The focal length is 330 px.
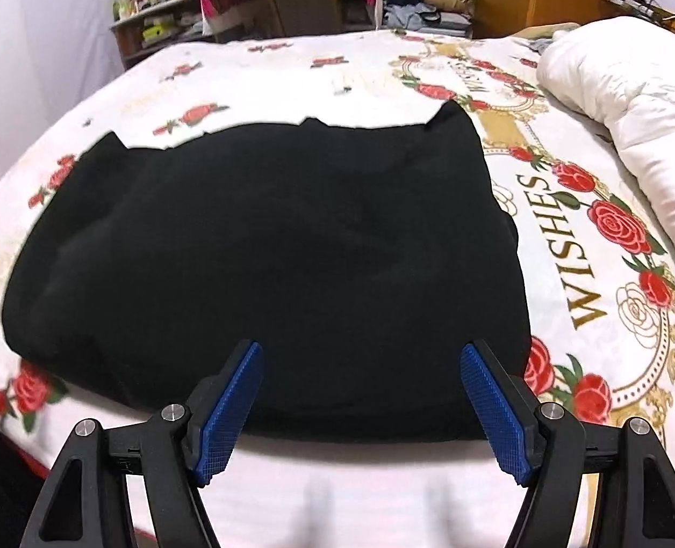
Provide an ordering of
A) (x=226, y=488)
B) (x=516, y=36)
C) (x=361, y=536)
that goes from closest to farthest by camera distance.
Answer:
(x=361, y=536)
(x=226, y=488)
(x=516, y=36)

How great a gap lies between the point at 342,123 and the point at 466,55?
0.659 meters

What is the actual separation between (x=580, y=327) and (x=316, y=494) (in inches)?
11.08

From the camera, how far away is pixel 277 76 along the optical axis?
706mm

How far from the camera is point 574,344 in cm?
24.9

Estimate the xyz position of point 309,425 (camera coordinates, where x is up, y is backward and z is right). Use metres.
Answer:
(-0.097, -0.196, -0.019)

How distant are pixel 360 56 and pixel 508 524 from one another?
3.338 feet

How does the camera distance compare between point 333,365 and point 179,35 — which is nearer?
point 333,365

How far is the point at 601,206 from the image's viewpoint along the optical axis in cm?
37.1

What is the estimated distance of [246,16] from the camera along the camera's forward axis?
1.363 metres

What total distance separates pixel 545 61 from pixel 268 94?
676mm

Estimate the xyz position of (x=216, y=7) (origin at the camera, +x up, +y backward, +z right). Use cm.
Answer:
(118.5, -105.9, -57.4)

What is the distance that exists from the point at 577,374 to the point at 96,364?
42.6 cm

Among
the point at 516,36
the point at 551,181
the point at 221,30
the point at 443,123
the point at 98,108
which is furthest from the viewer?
the point at 221,30

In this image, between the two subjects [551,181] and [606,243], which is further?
[551,181]

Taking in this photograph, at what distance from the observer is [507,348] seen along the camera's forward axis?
0.192m

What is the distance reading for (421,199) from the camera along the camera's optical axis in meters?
0.245

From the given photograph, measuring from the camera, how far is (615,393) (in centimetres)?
21.1

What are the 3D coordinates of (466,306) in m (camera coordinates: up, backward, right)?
(-0.022, -0.204, 0.084)

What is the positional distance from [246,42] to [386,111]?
905mm

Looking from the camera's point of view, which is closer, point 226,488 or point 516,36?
point 226,488

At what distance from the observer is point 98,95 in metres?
0.719

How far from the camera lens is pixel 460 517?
176mm
